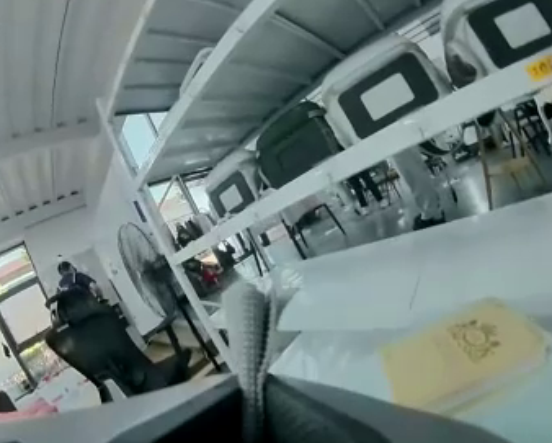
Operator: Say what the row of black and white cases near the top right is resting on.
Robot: a white metal shelf
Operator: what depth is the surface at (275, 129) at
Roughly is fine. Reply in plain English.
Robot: The surface at (275, 129) sits about 834 mm away.
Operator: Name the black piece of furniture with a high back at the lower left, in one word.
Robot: chair
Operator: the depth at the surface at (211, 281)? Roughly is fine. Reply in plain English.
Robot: It's 4522 mm away.
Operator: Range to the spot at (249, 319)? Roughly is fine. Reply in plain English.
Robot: Maybe 94 mm.
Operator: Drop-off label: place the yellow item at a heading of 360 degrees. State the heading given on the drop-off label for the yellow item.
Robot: 360 degrees
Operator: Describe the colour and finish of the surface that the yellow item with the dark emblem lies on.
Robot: smooth and white
